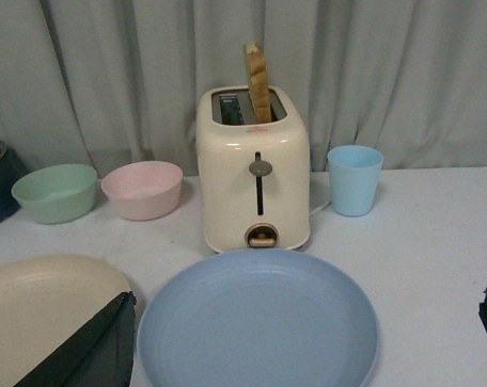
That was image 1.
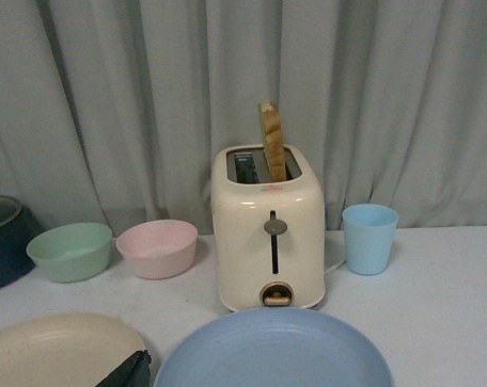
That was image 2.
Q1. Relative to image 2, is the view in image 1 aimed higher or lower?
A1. lower

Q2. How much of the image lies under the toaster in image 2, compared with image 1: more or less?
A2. less

